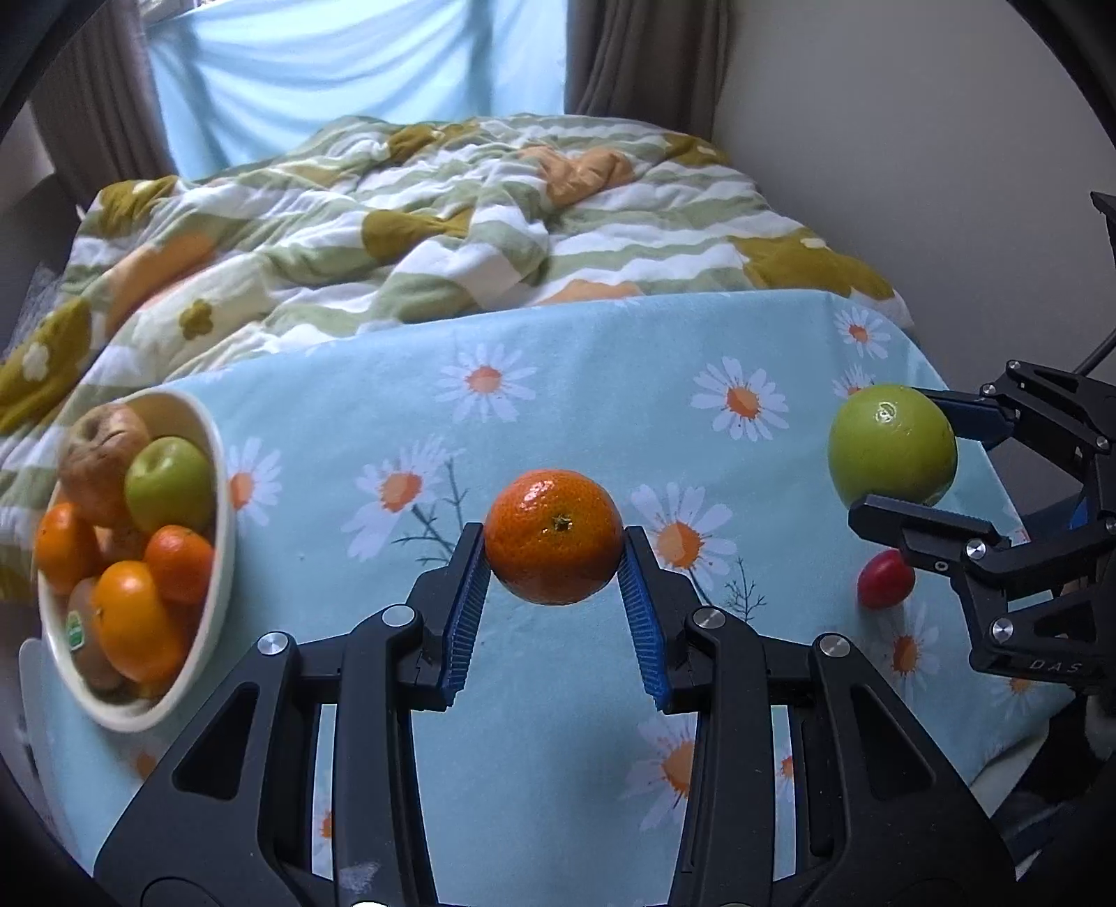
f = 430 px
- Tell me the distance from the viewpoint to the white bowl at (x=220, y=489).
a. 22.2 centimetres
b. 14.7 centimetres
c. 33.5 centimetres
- b
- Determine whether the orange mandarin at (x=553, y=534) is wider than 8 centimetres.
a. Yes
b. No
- b
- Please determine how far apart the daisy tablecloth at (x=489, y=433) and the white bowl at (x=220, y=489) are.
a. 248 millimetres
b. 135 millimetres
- b
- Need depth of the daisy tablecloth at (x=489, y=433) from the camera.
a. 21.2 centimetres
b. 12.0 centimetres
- a
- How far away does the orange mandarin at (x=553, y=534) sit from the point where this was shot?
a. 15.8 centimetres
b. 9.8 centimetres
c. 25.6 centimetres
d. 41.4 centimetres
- b
